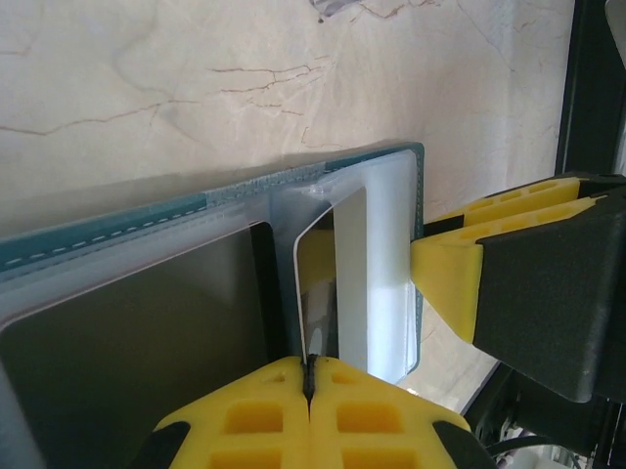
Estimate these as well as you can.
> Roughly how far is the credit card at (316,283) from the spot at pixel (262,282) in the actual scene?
0.8 inches.
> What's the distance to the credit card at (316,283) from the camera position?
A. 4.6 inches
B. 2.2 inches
A
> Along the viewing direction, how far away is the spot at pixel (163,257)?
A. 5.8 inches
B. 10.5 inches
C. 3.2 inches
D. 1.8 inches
C
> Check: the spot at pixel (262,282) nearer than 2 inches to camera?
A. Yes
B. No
B
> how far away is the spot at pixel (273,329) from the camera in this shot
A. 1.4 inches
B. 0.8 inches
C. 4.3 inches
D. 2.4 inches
C
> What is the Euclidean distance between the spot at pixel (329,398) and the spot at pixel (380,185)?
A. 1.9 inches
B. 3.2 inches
B
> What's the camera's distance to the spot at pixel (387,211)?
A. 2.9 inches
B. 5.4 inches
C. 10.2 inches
B
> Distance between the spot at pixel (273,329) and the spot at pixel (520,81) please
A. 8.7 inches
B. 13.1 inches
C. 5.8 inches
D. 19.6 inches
A
